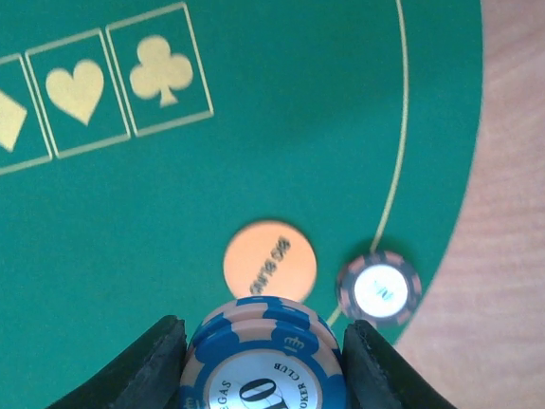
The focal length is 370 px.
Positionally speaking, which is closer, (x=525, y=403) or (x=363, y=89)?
(x=363, y=89)

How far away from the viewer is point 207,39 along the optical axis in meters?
0.18

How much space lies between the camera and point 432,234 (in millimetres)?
192

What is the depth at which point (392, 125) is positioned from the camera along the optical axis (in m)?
0.18

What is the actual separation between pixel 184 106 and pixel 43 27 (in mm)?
82

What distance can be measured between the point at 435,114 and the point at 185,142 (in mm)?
125

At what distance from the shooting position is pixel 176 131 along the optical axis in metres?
0.19

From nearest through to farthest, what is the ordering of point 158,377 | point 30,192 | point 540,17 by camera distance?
point 158,377 → point 540,17 → point 30,192

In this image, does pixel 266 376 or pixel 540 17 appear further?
pixel 540 17

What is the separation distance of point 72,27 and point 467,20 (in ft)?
0.63

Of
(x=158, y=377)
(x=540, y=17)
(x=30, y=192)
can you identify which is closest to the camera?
(x=158, y=377)

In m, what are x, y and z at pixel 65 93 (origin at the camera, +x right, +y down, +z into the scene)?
(-0.107, -0.058, 0.189)

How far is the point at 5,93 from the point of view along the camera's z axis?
0.624 ft

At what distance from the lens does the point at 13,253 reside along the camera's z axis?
0.20 meters

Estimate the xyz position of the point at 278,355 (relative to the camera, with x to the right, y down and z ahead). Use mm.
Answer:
(1, 33, 81)

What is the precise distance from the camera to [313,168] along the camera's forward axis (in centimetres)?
19.0

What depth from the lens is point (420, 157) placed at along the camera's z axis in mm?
187

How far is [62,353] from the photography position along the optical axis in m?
0.21

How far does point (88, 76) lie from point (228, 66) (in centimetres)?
7.3

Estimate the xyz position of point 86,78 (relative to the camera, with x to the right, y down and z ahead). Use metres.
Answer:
(-0.095, -0.065, 0.187)

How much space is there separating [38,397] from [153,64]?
0.677 feet

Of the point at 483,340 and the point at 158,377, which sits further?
the point at 483,340

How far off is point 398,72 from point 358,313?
0.397 ft
